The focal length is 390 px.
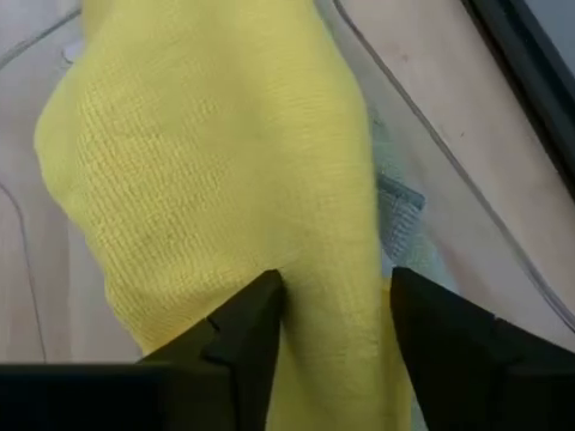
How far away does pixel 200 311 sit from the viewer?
0.120 metres

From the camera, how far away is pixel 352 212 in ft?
0.329

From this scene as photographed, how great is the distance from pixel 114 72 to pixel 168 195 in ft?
0.161

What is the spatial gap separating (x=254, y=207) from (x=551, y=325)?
0.522 ft

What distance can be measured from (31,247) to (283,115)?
25.2 cm

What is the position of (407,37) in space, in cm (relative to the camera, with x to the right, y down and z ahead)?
(7.8, -11.6, 25.0)

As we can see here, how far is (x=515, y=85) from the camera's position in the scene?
22.1 centimetres

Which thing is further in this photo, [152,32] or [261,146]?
[152,32]

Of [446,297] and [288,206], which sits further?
[288,206]

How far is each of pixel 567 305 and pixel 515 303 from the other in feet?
0.073

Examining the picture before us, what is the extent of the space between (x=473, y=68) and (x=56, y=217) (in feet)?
0.975

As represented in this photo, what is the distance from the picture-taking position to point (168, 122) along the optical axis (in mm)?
130

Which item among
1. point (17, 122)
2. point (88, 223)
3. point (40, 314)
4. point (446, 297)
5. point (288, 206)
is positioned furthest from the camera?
point (17, 122)

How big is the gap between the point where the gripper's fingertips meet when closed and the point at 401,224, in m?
0.040

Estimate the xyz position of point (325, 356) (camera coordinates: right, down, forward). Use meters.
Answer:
(0.010, 0.036, 0.099)

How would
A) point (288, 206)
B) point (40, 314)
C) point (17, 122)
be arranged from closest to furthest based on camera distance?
point (288, 206), point (40, 314), point (17, 122)

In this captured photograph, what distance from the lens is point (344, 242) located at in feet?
0.322

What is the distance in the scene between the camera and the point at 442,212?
0.689 feet

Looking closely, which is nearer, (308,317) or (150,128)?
(308,317)

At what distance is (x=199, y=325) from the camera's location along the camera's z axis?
0.236 ft

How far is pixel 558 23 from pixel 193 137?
0.229 metres

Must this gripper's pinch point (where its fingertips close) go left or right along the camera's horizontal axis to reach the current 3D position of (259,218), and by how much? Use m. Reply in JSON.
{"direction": "left", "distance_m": 0.022}

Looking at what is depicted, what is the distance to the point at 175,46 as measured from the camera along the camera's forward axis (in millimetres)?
135

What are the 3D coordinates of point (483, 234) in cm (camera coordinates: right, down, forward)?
(10.3, 1.0, 20.1)

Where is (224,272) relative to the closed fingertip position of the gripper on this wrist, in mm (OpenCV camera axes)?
(-32, -2, 10)

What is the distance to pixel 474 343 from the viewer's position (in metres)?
0.064

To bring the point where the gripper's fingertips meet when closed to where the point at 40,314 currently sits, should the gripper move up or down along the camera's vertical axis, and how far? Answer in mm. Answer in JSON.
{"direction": "down", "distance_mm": 46}
